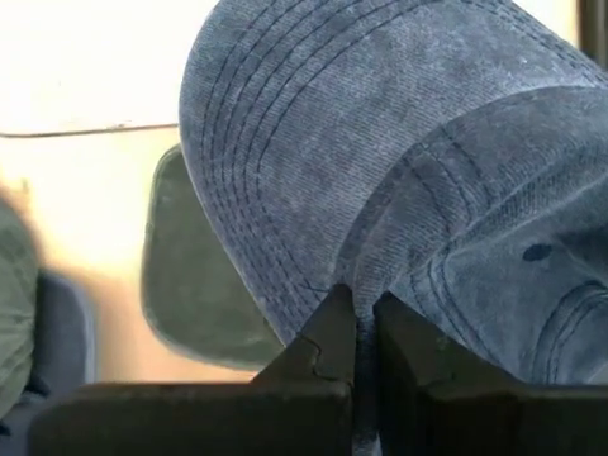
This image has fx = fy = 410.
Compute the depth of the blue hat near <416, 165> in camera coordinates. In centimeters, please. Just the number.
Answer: 10.8
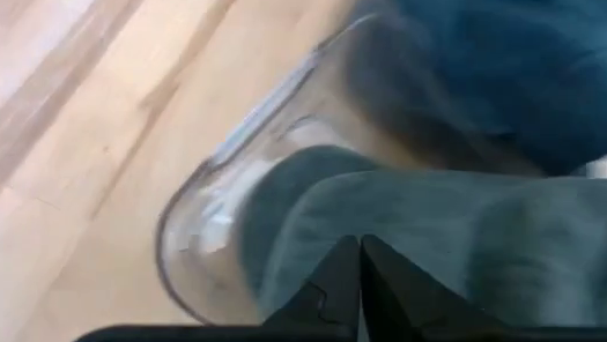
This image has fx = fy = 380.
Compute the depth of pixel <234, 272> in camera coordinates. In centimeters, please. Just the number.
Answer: 23.5
